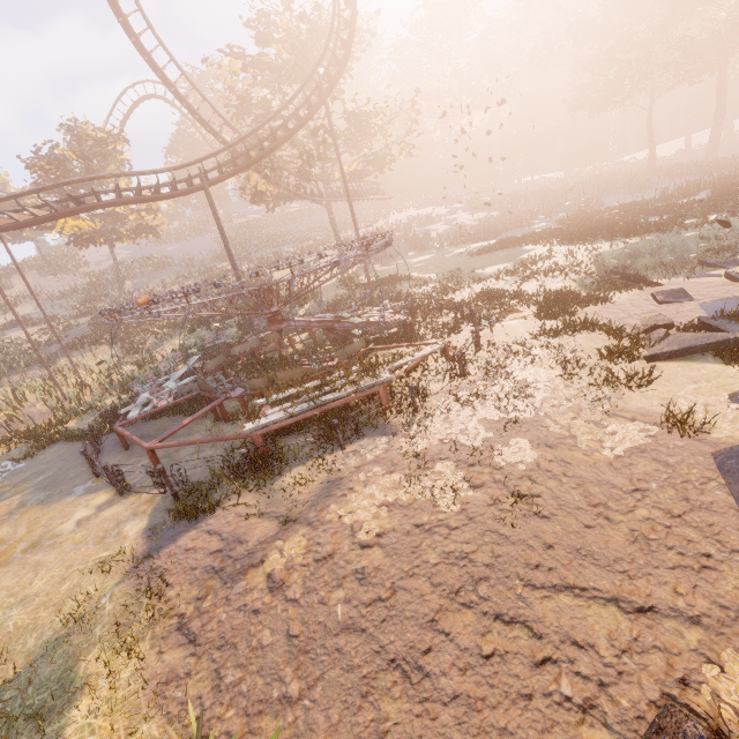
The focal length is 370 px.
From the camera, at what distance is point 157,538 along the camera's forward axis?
6.95 m

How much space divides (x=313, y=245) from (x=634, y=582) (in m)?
44.1

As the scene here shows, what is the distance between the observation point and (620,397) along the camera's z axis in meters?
7.82

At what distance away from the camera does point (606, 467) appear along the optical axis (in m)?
6.18

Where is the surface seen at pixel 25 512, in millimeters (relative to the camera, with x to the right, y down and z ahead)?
(-8883, 3688, 9555)

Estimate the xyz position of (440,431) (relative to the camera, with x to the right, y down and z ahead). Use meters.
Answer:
(1.49, 1.30, 7.78)

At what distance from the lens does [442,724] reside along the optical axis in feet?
11.9

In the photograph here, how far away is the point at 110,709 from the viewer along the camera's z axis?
435 cm

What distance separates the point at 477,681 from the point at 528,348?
846 centimetres

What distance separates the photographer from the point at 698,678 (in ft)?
11.4

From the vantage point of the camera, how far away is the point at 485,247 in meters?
27.3

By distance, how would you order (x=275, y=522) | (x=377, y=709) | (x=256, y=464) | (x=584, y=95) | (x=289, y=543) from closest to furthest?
(x=377, y=709) → (x=289, y=543) → (x=275, y=522) → (x=256, y=464) → (x=584, y=95)

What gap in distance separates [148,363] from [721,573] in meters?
25.4

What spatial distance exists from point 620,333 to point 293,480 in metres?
9.31

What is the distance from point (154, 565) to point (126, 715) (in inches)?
88.3

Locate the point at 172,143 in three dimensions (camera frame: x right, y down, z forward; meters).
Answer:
(-38.56, -44.22, 72.38)

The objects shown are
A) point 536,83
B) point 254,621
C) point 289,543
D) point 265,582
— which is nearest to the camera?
point 254,621

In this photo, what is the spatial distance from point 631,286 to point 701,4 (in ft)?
180

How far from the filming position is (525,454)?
6457 mm

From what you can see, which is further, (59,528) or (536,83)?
(536,83)

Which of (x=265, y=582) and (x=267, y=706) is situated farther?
(x=265, y=582)

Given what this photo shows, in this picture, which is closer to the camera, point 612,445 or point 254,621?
point 254,621

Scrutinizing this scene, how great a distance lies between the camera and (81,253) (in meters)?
59.7
